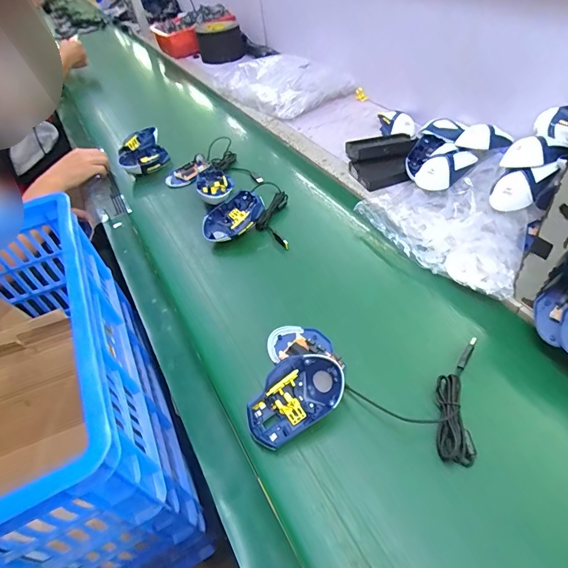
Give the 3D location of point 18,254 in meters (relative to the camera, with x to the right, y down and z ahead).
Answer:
(-0.419, -0.046, 0.619)

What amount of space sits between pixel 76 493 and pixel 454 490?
43.2 cm

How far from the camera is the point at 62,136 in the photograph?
4.695ft

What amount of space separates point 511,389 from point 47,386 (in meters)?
0.72

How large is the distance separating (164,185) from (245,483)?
0.65 meters

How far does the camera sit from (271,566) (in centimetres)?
35.9

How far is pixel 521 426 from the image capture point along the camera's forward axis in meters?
0.48

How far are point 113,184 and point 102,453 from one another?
0.73 m

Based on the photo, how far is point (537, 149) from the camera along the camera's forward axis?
1.841ft

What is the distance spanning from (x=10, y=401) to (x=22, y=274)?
0.685 ft

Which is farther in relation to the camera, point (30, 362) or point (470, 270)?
point (30, 362)

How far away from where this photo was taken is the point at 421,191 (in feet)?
2.20

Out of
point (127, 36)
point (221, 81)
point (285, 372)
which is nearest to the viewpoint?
point (285, 372)

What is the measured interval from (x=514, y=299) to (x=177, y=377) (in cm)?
47.0

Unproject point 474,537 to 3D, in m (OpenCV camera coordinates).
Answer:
(0.231, 0.308, 0.455)

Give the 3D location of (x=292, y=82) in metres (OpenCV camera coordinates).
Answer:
(0.023, -0.533, 1.021)

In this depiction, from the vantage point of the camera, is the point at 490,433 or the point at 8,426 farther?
the point at 8,426

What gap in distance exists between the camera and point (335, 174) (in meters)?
0.81

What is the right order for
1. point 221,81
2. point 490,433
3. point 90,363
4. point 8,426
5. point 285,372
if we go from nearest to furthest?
point 90,363, point 285,372, point 490,433, point 8,426, point 221,81

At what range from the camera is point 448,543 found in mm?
461

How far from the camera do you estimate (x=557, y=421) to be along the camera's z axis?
18.33 inches

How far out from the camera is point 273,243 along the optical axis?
68.3 cm

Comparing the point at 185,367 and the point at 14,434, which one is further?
the point at 14,434
